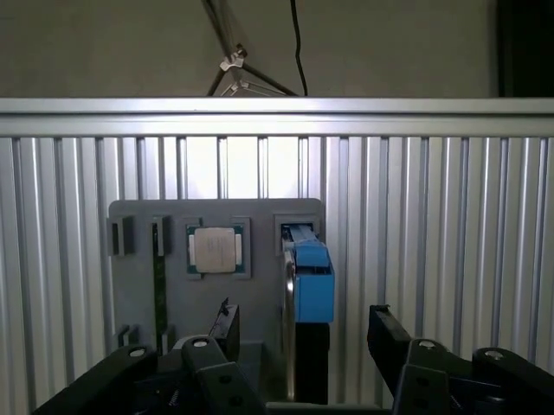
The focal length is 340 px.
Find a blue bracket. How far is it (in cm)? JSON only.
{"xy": [314, 293], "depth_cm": 18.3}
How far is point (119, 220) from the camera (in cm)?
30.5
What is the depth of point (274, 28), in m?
1.10
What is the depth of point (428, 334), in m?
0.35
